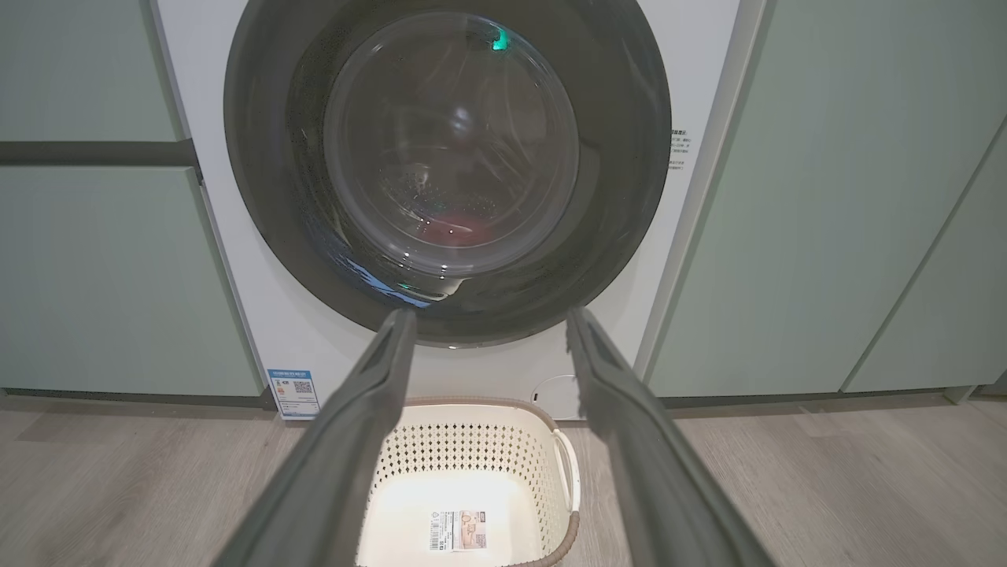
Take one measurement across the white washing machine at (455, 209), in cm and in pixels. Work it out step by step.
Physical size ≈ 59.5 cm
Opposite edges: (211, 209), (681, 209)
Size in pixels = 681 - 211 = 470 px
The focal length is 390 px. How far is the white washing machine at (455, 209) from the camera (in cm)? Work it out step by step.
Distance from the camera = focal length * physical size / size in pixels = 390 * 59.5 / 470 = 49.4 cm
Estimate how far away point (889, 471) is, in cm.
66.9
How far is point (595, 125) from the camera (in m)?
0.43
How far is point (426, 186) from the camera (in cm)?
49.9
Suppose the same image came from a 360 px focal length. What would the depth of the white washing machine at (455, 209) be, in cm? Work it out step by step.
Distance from the camera = focal length * physical size / size in pixels = 360 * 59.5 / 470 = 45.6 cm
